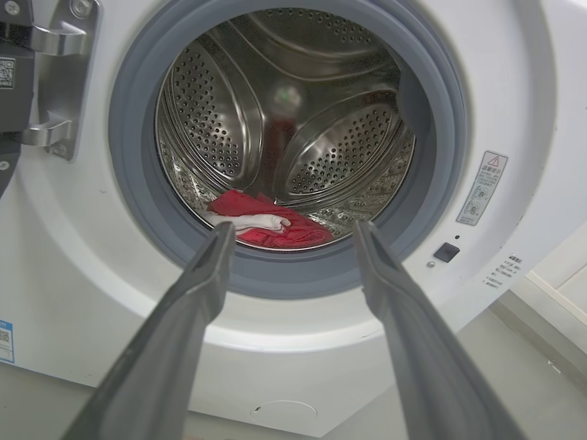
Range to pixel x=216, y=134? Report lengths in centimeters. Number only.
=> 66.9
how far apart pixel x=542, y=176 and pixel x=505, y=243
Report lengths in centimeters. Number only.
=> 8.1
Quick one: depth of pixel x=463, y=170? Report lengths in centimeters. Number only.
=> 30.0
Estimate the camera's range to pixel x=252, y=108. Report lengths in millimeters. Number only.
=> 624
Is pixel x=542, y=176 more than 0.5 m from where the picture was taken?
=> no
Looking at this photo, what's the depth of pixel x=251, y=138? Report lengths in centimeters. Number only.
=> 66.1
